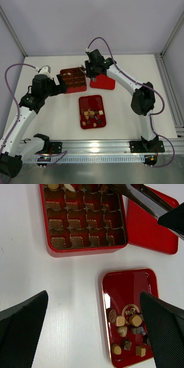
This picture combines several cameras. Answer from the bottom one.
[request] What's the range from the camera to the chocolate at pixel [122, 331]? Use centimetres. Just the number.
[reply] 37.3
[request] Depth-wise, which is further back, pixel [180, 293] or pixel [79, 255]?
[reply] pixel [180, 293]
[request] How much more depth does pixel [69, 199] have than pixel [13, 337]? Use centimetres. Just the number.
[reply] 26.2
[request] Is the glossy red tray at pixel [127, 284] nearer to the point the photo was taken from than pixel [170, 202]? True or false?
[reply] true
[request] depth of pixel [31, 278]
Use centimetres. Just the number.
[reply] 32.8
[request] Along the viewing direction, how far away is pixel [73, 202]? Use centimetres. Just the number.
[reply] 36.1
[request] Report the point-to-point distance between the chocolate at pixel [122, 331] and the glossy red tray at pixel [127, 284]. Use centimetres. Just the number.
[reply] 12.0
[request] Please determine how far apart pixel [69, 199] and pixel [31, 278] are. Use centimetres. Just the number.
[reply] 20.2
